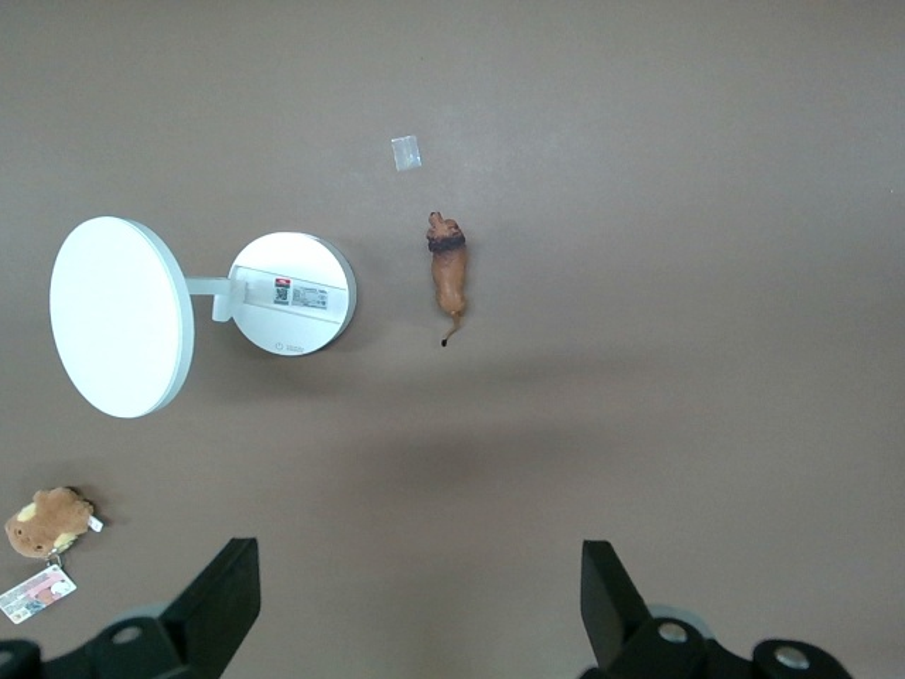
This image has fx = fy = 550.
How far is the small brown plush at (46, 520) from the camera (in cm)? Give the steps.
Real span ≈ 5.7 cm
Edge pixels: (30, 504), (70, 544)
Span in the image = √((70 - 30)² + (544 - 504)²) = 57 px
Distance from the camera = focal length · real span / span in the image = 550 · 5.7 / 57 = 55.0 cm
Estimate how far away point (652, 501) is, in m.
0.584
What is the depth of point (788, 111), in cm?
51.2
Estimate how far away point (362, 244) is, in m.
0.543
